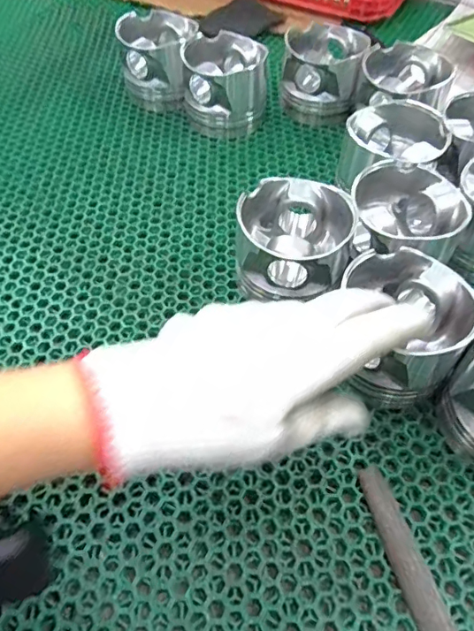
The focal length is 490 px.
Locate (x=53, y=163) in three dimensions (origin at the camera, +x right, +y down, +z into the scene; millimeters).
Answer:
(-191, -159, 513)

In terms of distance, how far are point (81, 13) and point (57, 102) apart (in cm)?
21.2

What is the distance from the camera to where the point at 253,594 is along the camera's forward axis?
0.920 feet

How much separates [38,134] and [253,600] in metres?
0.504

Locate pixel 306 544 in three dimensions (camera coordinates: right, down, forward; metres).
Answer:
(0.042, 0.138, 0.296)

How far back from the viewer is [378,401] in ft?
1.146

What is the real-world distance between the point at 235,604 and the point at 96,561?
0.278ft

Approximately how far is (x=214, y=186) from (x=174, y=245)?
8.6 cm

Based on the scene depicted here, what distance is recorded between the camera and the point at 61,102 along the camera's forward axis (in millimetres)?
580

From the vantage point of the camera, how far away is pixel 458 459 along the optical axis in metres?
0.327

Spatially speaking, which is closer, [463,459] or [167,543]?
[167,543]

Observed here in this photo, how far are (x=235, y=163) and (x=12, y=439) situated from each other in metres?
0.386

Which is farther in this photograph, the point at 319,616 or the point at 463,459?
the point at 463,459

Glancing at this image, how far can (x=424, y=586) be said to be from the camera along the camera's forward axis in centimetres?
27.7

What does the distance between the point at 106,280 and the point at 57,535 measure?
0.200 m

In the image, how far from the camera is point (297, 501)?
0.310 metres

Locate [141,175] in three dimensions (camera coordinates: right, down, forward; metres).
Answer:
(-0.096, -0.141, 0.496)

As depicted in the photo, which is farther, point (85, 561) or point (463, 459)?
point (463, 459)

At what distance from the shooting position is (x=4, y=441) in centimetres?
19.2

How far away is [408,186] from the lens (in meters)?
0.401

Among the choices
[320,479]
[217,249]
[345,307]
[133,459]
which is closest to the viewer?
[133,459]

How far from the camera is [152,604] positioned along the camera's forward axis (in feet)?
0.910

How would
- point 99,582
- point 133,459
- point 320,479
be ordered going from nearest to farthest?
point 133,459, point 99,582, point 320,479
